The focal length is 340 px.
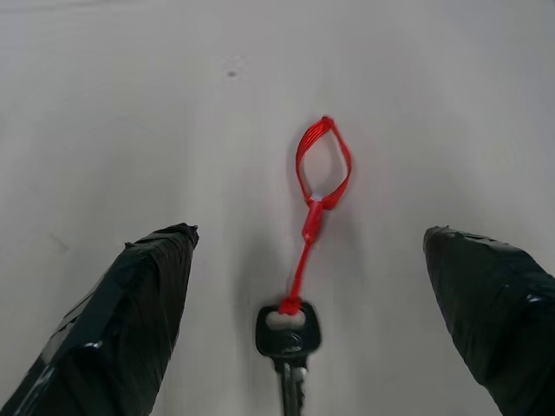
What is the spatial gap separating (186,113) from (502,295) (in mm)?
167

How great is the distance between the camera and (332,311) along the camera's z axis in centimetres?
12.8

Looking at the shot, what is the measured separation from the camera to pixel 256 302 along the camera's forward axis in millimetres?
132

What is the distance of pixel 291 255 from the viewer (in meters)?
0.141

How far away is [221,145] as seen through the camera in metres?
0.174

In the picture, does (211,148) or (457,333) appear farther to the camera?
(211,148)

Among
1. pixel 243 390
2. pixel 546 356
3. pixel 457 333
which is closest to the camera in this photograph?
pixel 546 356

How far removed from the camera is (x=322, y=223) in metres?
0.148

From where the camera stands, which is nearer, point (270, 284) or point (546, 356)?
point (546, 356)

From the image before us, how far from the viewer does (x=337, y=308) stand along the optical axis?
128 millimetres

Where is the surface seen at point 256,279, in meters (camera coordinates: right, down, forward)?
(-0.006, 0.029, 0.137)

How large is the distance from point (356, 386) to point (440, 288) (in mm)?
47

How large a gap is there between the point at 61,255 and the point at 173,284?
0.092m

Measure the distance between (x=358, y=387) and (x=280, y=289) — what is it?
43 mm

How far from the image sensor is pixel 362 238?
14.2cm

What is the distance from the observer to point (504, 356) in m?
0.066

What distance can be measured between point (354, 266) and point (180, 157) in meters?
0.098

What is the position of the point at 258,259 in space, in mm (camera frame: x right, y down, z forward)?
(-5, 21, 141)

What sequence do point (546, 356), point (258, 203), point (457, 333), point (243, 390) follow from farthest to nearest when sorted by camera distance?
point (258, 203) > point (243, 390) > point (457, 333) > point (546, 356)

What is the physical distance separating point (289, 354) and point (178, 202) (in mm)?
82

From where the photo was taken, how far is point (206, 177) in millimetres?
164

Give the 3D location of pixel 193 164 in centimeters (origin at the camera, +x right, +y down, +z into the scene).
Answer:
(-3.8, -2.1, 16.8)
